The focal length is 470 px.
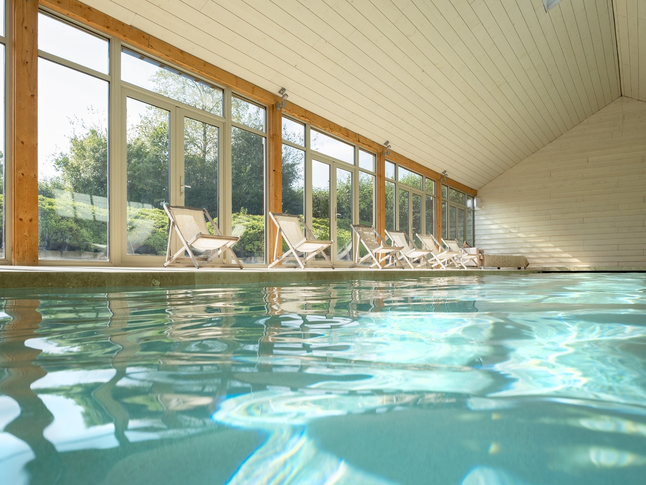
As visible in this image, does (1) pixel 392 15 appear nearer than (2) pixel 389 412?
No

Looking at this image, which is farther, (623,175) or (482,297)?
(623,175)

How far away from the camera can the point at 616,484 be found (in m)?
0.36

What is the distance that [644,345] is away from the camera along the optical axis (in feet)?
3.33

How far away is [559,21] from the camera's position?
7507 millimetres

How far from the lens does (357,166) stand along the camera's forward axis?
9.11 metres

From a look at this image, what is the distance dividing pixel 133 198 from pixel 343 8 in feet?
10.7

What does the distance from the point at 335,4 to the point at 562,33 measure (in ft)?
15.2

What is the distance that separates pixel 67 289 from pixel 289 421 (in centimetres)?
262

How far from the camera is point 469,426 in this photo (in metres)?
0.49

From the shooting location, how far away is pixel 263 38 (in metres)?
5.65

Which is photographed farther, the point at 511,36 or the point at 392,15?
the point at 511,36

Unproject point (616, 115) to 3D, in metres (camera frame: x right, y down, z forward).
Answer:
(7.69, -3.34, 12.54)

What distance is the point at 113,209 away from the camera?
5.01 meters

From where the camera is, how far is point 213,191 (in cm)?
623

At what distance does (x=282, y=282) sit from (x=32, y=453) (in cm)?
354

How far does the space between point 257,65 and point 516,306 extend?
17.0 feet

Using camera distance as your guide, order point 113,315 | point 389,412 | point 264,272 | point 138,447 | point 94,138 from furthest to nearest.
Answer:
1. point 94,138
2. point 264,272
3. point 113,315
4. point 389,412
5. point 138,447

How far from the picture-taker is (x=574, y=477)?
1.22 feet

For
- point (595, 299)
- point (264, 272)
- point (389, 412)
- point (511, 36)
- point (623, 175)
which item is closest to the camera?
point (389, 412)

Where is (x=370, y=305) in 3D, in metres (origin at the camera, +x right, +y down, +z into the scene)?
(0.19, 0.26, 1.94)

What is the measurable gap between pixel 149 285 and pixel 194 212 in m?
2.43

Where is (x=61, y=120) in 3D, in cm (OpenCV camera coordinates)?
(-262, -123, 470)
